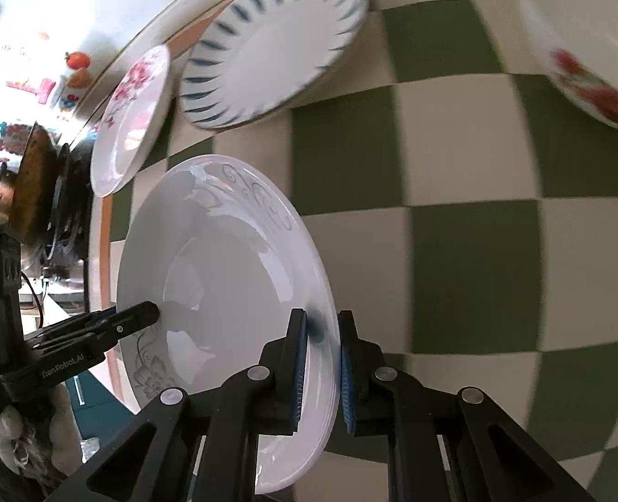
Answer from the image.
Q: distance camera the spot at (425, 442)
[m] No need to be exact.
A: Approximately 0.05 m
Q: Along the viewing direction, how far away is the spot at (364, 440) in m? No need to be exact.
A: Approximately 0.15 m
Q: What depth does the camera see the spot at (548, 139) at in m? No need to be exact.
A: Approximately 0.10 m
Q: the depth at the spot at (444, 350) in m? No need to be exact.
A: Approximately 0.13 m
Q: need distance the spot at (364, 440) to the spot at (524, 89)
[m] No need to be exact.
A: Approximately 0.23 m
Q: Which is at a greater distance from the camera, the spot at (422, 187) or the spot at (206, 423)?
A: The spot at (422, 187)
